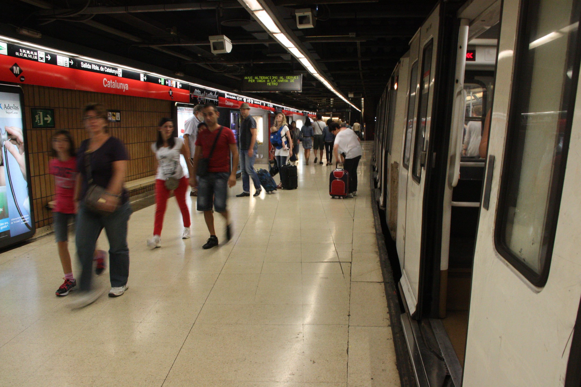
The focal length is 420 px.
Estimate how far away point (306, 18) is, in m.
6.21
